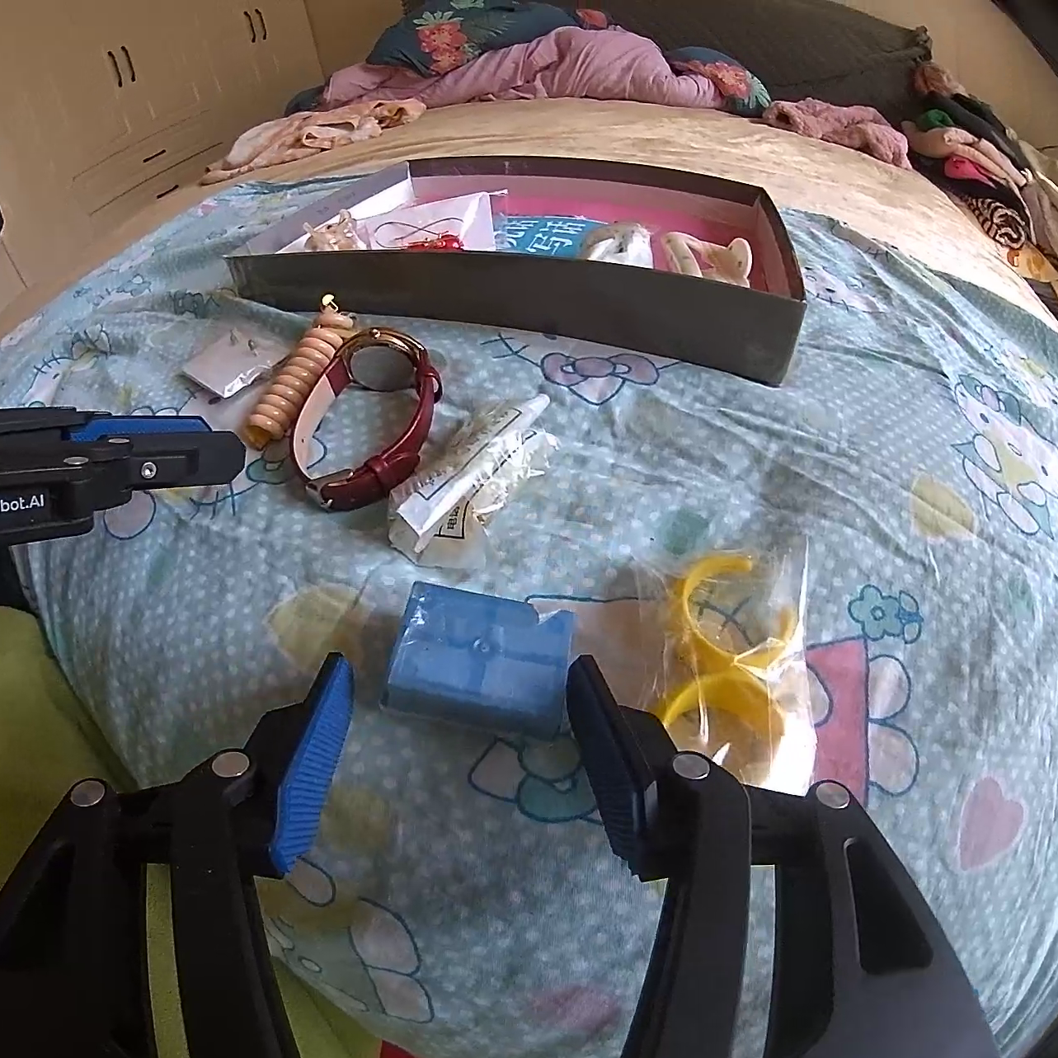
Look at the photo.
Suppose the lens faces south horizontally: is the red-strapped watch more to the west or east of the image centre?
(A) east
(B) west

A

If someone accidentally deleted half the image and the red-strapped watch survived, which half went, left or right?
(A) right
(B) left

A

